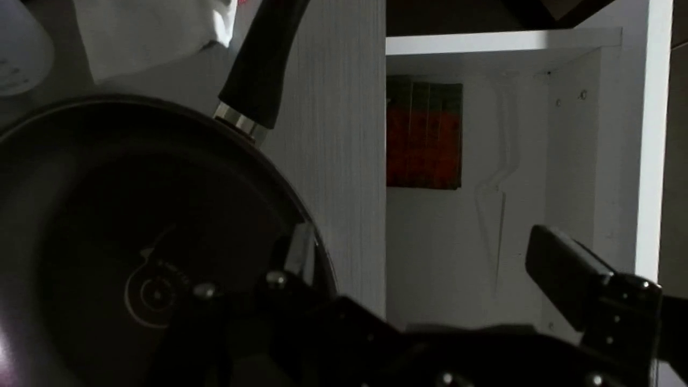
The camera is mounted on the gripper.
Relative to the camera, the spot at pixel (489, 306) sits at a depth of 47.7 centimetres.
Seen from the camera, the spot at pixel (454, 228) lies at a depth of 47.3 centimetres.
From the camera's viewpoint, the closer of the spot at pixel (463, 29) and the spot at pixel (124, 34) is the spot at pixel (124, 34).
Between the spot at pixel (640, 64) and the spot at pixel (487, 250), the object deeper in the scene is the spot at pixel (487, 250).
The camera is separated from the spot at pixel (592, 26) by 39.3 centimetres.
